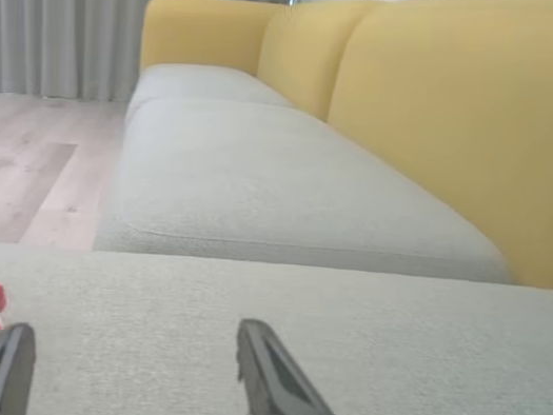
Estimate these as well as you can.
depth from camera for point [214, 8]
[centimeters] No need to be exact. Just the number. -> 285
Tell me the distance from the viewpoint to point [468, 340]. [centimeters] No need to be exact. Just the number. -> 42
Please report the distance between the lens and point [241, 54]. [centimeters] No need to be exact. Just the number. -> 290
